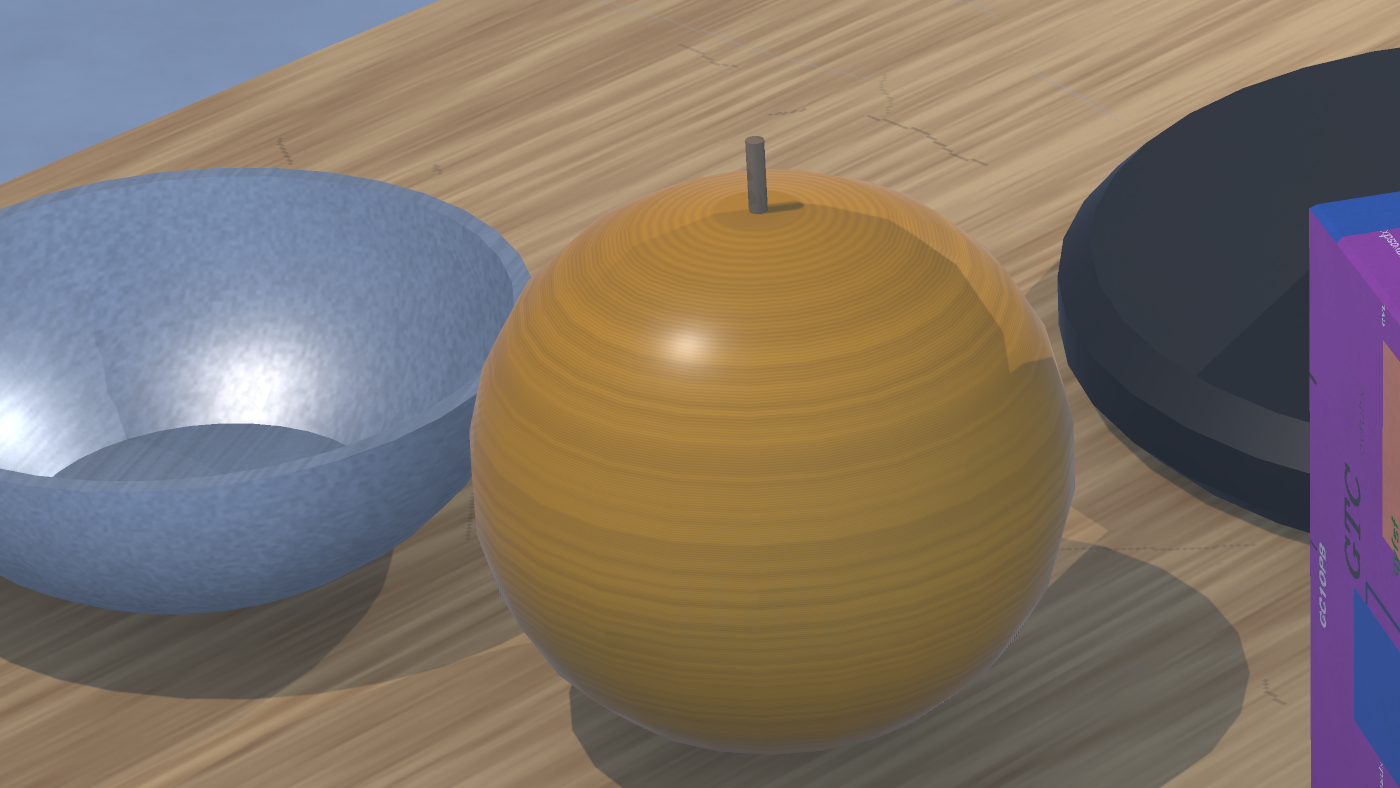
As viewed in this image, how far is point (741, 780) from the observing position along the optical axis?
0.768m

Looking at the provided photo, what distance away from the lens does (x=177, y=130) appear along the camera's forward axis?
0.959 m

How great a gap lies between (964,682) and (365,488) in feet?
0.293

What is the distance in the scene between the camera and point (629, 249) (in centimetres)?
74.8

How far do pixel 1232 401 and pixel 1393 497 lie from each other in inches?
4.94

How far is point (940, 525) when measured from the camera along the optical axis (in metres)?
0.735

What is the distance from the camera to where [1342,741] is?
0.731m

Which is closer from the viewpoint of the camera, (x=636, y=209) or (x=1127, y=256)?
(x=636, y=209)

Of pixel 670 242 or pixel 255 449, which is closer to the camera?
pixel 670 242

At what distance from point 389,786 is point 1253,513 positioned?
0.451 feet

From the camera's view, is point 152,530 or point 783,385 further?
point 152,530

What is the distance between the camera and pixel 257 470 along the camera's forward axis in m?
0.778

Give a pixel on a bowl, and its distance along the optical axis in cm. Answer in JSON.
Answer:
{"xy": [234, 379], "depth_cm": 86.0}

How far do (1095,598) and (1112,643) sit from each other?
0.013 m

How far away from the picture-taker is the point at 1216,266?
0.854 m

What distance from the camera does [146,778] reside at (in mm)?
776

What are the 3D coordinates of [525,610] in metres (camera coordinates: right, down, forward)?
(-0.023, 0.029, 0.756)

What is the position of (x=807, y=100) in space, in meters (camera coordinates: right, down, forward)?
(0.018, -0.049, 0.956)
